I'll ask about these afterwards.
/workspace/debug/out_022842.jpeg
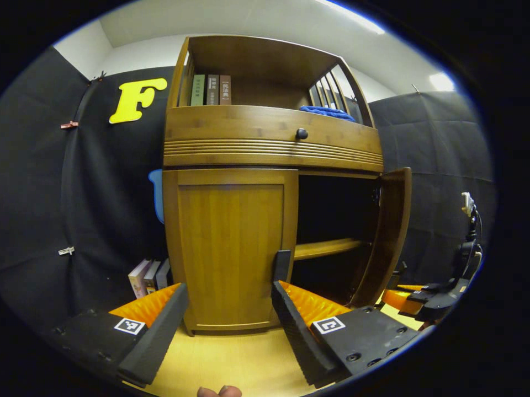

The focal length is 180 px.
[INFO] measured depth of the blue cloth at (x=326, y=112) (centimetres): 46.5
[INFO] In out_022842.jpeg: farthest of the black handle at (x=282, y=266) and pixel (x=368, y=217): pixel (x=368, y=217)
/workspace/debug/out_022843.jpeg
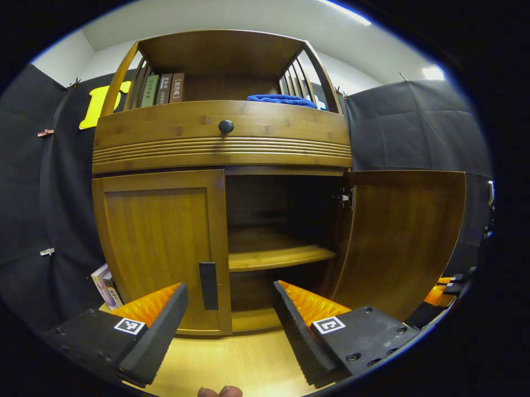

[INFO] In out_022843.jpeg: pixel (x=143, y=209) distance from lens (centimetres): 27.2
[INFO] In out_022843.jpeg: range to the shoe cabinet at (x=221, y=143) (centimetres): 29.5
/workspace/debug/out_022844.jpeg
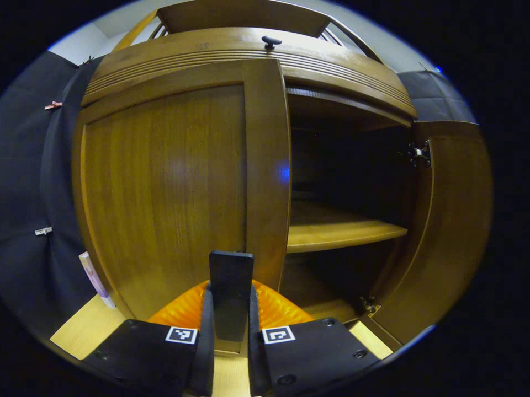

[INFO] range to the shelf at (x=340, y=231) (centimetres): 26.1
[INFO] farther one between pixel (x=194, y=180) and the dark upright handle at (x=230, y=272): pixel (x=194, y=180)
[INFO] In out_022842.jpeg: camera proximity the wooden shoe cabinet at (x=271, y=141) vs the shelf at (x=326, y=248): wooden shoe cabinet
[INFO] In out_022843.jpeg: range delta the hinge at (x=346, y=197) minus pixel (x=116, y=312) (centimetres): 31.0
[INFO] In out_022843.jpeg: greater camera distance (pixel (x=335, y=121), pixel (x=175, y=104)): pixel (x=335, y=121)
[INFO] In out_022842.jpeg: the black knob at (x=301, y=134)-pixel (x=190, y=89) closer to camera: black knob at (x=301, y=134)
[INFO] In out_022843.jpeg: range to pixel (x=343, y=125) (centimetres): 35.7
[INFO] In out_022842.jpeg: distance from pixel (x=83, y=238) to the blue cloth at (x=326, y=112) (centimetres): 118.7
